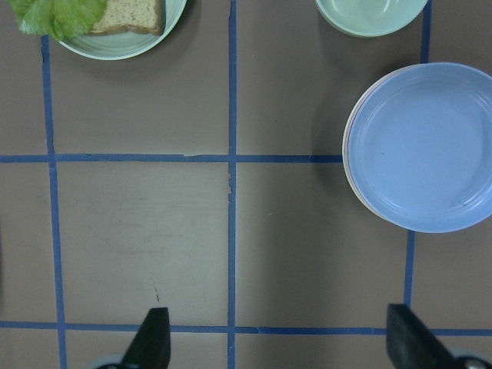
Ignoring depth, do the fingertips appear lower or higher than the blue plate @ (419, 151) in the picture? lower
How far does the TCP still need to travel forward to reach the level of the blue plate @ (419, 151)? 12.0 inches
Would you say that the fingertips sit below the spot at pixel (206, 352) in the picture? no
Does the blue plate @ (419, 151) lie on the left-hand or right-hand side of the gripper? right
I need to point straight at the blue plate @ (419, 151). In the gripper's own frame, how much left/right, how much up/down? right by 8.2 inches; up by 2.7 inches
